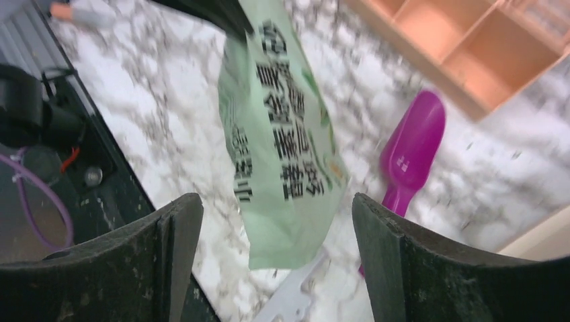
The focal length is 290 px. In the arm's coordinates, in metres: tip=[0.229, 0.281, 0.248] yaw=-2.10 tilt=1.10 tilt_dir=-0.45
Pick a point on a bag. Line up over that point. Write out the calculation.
Bag: pixel (292, 176)
Where the gripper would land: (291, 206)
Offset right in the image ≈ 0.001 m
Offset up in the image ≈ 0.022 m
Image right, in the arm's axes = (cos(yaw), sin(yaw)) = (cos(-2.10), sin(-2.10)) = (-0.505, -0.863)
Image up, in the arm's axes = (-sin(yaw), cos(yaw)) = (0.863, -0.505)
Move = offset right · image right + offset up · image up = 0.001 · (-0.505, -0.863) + 0.022 · (0.863, -0.505) = (0.018, -0.012) m
Target = tip + move = (0.229, 0.281) + (0.018, -0.012) = (0.247, 0.269) m
Length of the move = √(0.018² + (-0.012)²) = 0.022 m
Lined up before moving (within 0.02 m)? 0.022 ≥ 0.02, so no
